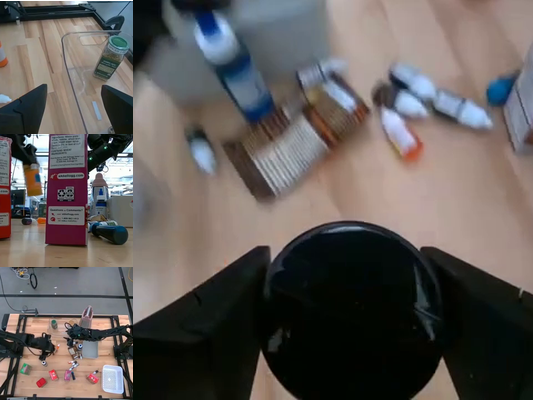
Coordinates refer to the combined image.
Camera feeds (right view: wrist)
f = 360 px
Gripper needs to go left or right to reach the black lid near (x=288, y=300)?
left
